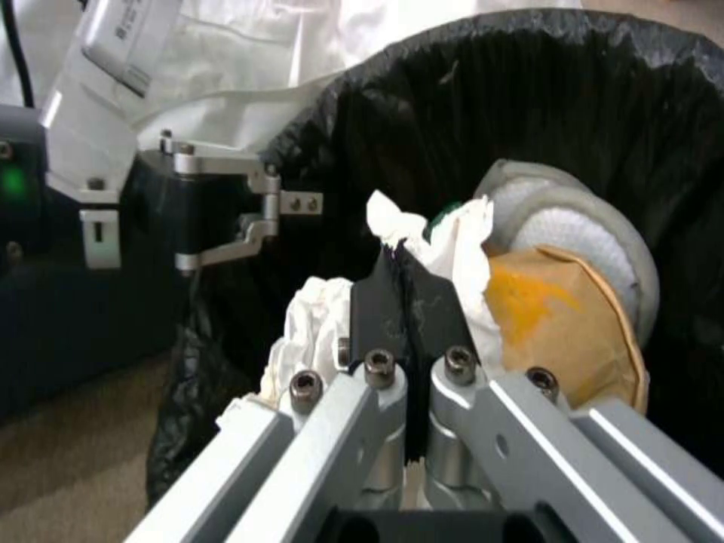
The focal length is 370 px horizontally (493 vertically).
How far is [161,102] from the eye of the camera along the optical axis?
29.0 centimetres

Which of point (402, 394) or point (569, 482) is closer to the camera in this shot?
point (569, 482)

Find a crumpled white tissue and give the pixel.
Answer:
(459, 245)

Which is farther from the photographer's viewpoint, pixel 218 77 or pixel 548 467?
pixel 218 77

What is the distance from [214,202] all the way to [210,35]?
0.359 feet

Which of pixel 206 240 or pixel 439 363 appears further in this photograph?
pixel 206 240

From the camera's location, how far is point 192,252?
20.7cm

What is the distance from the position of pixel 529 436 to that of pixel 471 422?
0.018m

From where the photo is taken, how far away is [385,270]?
13.1 centimetres

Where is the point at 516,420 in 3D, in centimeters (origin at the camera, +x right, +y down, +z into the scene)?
(3.0, 2.1, 7.1)

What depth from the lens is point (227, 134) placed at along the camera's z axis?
0.318 meters

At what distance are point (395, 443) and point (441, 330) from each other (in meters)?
0.027

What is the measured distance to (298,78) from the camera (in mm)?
286

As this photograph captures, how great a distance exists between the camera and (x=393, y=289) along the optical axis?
12.1cm

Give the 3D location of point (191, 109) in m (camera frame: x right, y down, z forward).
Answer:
(-0.140, -0.100, 0.299)

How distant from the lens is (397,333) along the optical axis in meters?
0.105

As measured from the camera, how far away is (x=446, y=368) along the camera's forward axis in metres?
0.092

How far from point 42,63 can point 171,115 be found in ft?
0.267
